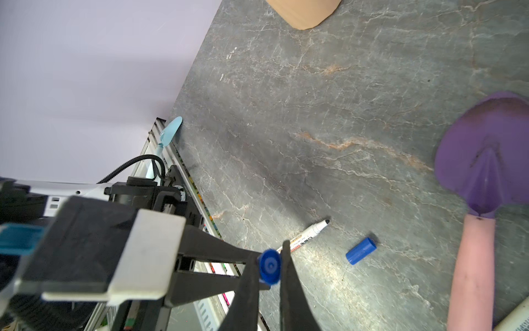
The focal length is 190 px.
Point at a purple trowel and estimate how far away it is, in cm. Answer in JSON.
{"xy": [482, 156], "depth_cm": 15.9}
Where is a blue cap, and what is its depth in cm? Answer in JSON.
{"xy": [362, 250], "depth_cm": 21.2}
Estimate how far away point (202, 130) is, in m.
0.460
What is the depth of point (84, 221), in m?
0.071
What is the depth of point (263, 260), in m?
0.090
